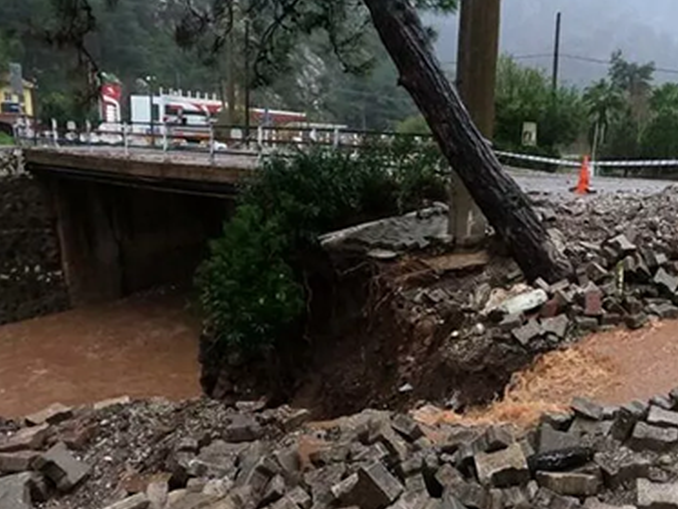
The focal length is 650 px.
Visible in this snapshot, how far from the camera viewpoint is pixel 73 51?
7261 mm

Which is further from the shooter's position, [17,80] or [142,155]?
[17,80]

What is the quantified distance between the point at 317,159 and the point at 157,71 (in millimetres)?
36529

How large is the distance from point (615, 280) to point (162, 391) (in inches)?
306

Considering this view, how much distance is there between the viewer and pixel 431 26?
19.8 feet

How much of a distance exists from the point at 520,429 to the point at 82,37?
620 centimetres

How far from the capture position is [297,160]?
8.06m

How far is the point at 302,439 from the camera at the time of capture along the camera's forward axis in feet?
12.3

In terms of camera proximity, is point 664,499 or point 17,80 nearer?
point 664,499

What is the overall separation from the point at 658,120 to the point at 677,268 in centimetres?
1694

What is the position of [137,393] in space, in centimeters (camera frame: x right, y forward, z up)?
(-316, 1078, -225)

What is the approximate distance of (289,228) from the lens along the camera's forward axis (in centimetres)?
780

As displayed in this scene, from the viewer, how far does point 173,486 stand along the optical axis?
331cm

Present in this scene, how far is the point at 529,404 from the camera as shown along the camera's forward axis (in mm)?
3919

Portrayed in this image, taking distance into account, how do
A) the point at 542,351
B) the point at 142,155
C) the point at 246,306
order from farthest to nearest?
the point at 142,155, the point at 246,306, the point at 542,351

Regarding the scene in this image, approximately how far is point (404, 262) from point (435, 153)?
73.1 inches

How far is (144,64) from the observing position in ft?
136

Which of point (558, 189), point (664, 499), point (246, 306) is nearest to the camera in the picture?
point (664, 499)

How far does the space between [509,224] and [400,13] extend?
1.99m

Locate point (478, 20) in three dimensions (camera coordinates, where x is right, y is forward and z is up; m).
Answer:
(1.24, 5.63, 2.03)

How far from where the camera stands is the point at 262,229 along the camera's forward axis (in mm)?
7776

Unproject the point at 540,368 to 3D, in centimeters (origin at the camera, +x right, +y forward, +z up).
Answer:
(152, 463, -85)

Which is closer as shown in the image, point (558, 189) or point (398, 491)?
point (398, 491)
